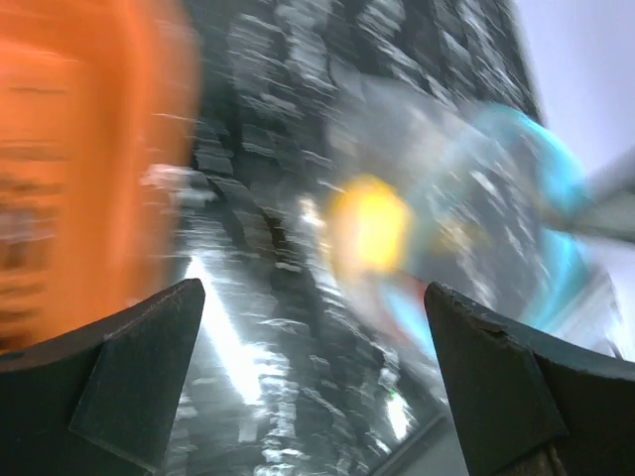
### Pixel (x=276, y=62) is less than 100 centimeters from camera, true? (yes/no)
yes

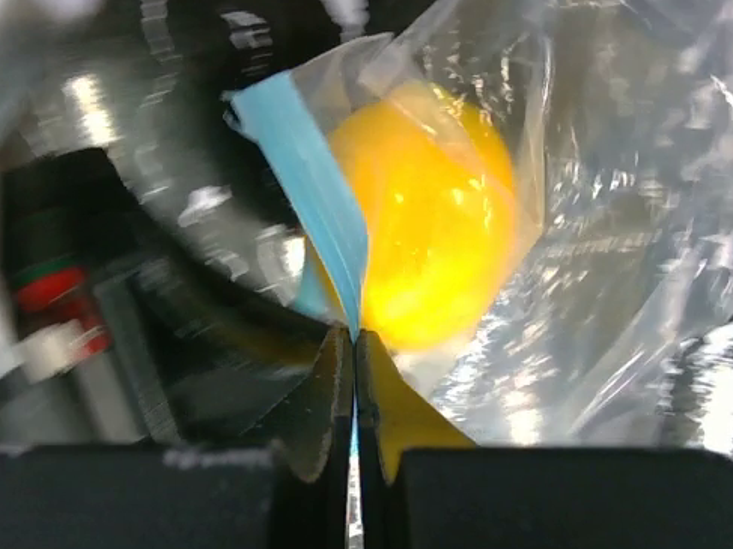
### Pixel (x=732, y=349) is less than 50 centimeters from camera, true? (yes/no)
yes

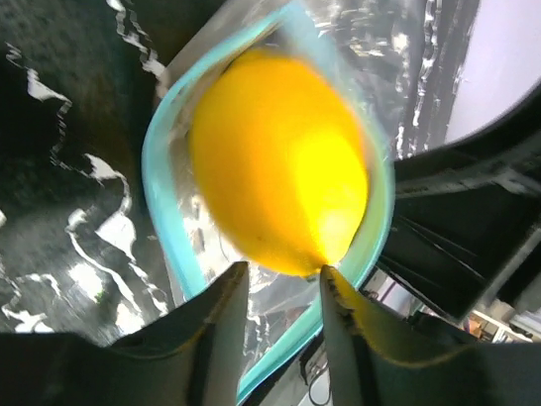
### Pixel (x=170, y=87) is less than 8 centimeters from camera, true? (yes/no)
no

